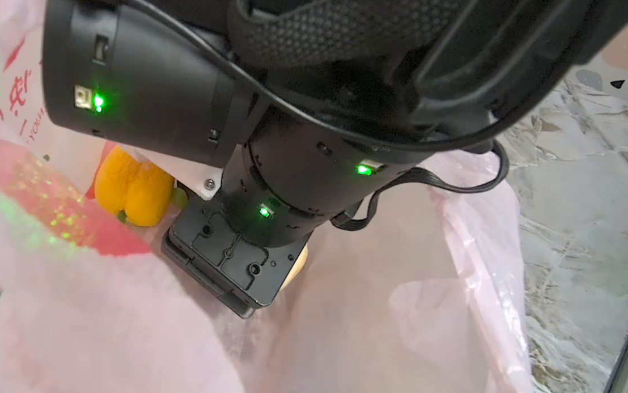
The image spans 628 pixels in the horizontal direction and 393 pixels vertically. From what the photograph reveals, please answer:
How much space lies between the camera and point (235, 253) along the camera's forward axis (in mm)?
199

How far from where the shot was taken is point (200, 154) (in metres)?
0.115

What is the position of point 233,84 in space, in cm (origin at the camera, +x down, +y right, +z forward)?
(-2.9, -2.3, 10.4)

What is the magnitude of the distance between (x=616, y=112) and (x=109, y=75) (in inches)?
22.47

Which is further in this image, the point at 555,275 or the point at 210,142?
the point at 555,275

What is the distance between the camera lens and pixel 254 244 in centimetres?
20.1

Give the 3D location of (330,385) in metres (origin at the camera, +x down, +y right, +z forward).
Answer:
(0.119, 0.009, 0.262)

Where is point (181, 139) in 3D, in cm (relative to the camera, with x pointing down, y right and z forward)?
(-1.6, -4.0, 10.9)

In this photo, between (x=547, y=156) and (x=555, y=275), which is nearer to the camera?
(x=555, y=275)

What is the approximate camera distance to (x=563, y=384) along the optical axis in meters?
0.300

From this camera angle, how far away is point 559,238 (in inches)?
15.10

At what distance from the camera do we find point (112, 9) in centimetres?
8.9

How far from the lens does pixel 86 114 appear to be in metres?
0.096

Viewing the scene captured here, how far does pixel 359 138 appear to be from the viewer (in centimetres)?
11.8

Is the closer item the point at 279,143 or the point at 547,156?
the point at 279,143

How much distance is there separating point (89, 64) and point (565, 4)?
10.0 cm

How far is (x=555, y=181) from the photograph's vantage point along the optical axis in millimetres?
429

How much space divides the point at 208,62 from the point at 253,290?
12.5 cm

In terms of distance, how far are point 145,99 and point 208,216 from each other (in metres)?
0.108

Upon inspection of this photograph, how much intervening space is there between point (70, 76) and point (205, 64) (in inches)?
1.41

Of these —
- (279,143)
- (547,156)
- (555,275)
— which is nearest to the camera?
(279,143)

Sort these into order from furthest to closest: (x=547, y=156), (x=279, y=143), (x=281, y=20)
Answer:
(x=547, y=156), (x=279, y=143), (x=281, y=20)
